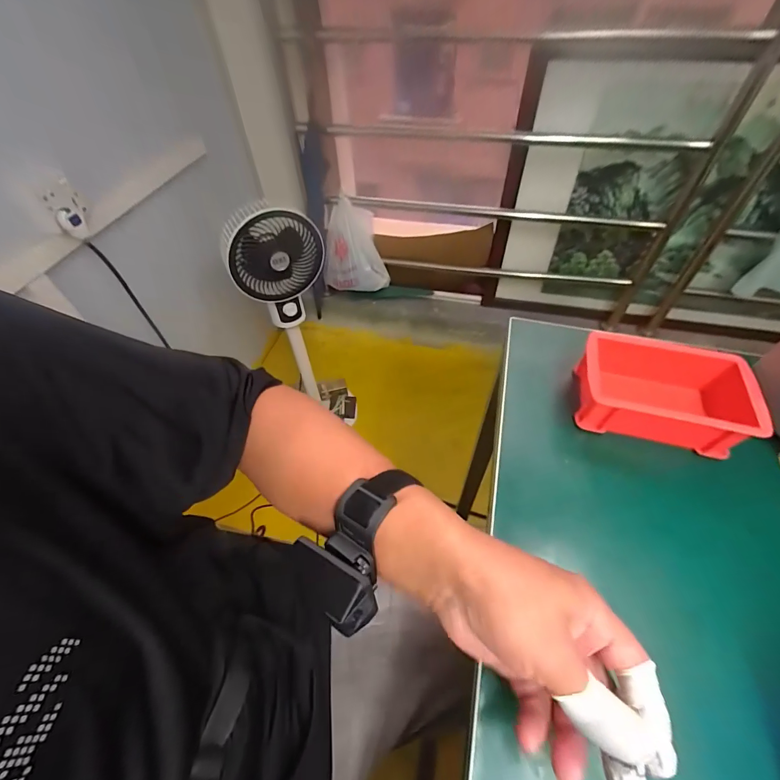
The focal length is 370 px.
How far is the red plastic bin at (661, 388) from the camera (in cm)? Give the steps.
Edges: (574, 376), (770, 414)
Physical span: about 20.5 cm
Span in pixels = sqrt((770 - 574)^2 + (414 - 376)^2) = 200 px
Distance from the camera = focal length * physical span / span in pixels = 370 * 20.5 / 200 = 37.9 cm
